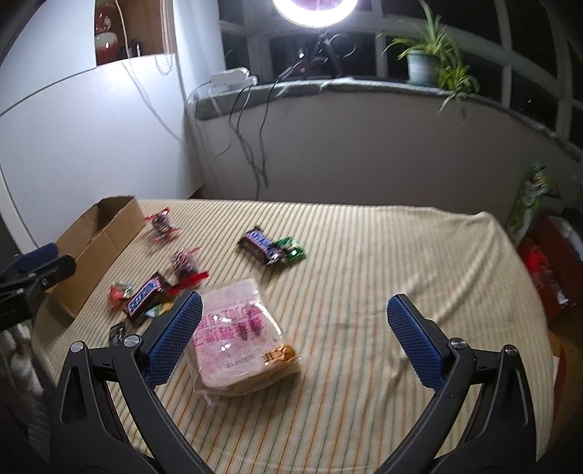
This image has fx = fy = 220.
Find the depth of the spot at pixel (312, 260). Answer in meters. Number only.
0.275
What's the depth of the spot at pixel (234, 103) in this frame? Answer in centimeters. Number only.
58.5
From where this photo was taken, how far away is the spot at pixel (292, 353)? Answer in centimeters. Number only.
15.1
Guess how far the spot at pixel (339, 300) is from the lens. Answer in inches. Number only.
8.7
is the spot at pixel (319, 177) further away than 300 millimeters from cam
yes
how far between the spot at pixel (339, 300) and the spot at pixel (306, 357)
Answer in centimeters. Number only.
7.0
